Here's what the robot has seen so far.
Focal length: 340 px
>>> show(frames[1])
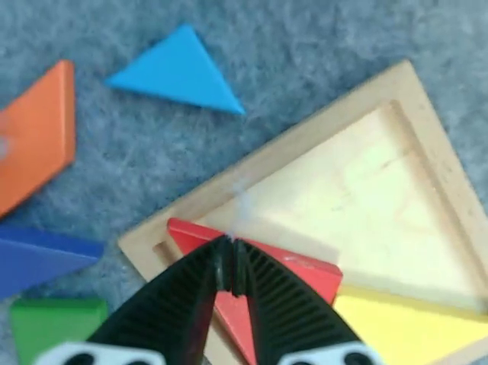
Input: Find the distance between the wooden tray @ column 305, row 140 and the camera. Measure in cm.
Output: about 11.8 cm
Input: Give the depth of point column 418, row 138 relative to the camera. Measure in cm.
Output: about 11.8 cm
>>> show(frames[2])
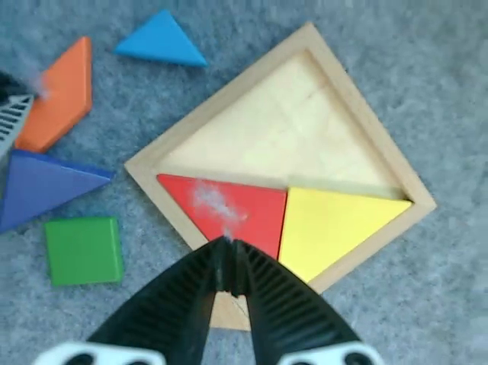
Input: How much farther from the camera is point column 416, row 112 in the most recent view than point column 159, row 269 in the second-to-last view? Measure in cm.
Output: 6.1 cm
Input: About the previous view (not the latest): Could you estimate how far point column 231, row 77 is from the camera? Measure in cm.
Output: about 12.0 cm
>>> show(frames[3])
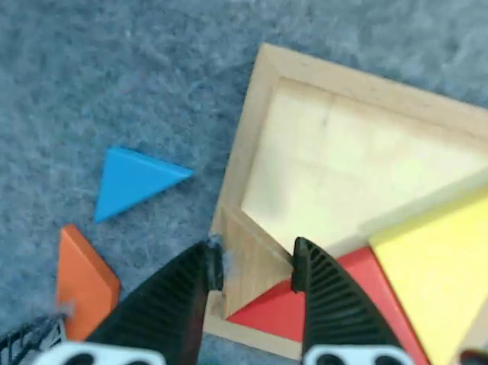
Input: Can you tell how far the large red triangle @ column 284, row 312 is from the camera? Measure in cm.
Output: about 14.2 cm
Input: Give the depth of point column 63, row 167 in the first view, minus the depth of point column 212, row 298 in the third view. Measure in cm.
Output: -2.4 cm
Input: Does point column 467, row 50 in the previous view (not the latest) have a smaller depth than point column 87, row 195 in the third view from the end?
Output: no
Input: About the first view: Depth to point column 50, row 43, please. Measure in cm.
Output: about 11.6 cm
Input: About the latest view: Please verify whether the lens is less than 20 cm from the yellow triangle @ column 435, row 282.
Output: yes
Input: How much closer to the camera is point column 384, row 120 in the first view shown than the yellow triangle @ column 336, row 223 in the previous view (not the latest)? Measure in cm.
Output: 6.3 cm
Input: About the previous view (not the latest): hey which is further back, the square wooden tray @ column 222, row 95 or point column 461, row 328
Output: point column 461, row 328
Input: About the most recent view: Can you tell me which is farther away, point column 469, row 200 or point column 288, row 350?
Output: point column 288, row 350
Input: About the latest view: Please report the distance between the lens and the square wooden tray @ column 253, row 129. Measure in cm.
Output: about 12.5 cm
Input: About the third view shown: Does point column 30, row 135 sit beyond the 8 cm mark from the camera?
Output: yes
